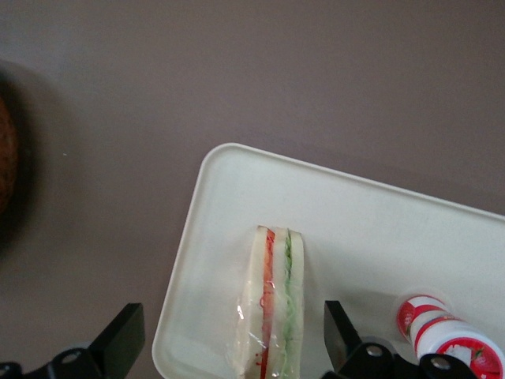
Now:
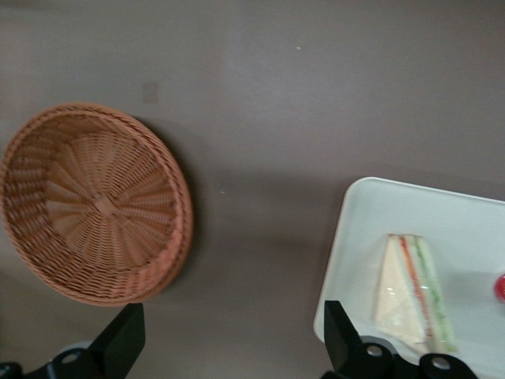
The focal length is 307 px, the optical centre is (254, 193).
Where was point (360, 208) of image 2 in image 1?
[224, 187]
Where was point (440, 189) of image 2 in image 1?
[326, 169]
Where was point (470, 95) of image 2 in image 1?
[363, 51]
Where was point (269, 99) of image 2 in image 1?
[128, 42]
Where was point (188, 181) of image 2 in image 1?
[26, 138]
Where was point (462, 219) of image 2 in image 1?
[354, 213]
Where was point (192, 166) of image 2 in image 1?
[33, 119]
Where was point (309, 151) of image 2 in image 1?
[169, 108]
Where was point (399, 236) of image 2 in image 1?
[268, 229]
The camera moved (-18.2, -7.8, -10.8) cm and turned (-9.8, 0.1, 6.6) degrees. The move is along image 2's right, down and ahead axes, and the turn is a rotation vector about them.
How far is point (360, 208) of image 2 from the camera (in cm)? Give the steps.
Same point in image 1: (224, 187)
Lens distortion: small
With the camera's turn undone = (224, 187) rotated by (9.8, -0.1, -6.6) degrees = (219, 138)
Parallax in x = 219 − 360 = -141 px
Pixels from centre = 219 − 254 = -35 px
Depth = (focal length × move right − pixels from centre × move ahead) / parallax = (307 × (-18.2) − (-35) × (-10.8)) / (-141) = (-5587.4 − 378) / (-141) = -5965.4 / (-141) = 42.3 cm
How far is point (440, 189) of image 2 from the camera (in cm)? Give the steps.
Same point in image 1: (326, 169)
Lens distortion: small
With the camera's turn undone = (326, 169) rotated by (9.8, -0.1, -6.6) degrees = (321, 107)
Parallax in x = 321 − 440 = -119 px
Pixels from centre = 321 − 254 = 67 px
Depth = (focal length × move right − pixels from centre × move ahead) / parallax = (307 × (-18.2) − 67 × (-10.8)) / (-119) = (-5587.4 − (-723.6)) / (-119) = -4863.8 / (-119) = 40.9 cm
